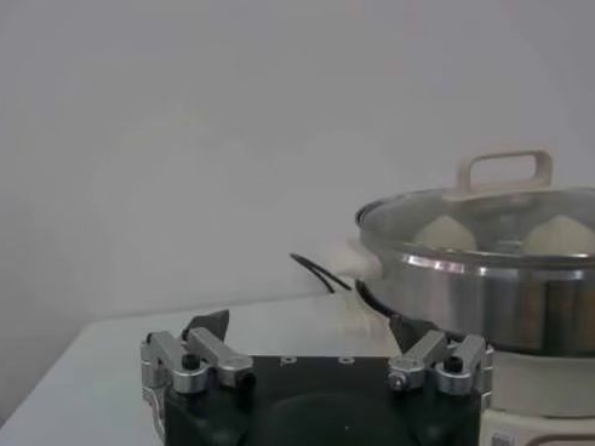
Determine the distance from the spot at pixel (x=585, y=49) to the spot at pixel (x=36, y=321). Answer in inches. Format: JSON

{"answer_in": 42.9}

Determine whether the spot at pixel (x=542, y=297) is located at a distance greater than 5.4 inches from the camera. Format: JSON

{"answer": true}

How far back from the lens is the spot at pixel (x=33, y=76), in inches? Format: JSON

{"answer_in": 24.3}

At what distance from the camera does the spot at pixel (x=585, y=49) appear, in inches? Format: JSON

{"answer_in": 27.8}

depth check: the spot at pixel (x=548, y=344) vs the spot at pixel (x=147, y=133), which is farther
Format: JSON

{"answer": "spot at pixel (x=147, y=133)"}

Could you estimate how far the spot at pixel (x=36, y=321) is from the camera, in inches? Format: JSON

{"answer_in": 27.7}

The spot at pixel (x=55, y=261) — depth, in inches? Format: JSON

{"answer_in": 27.0}

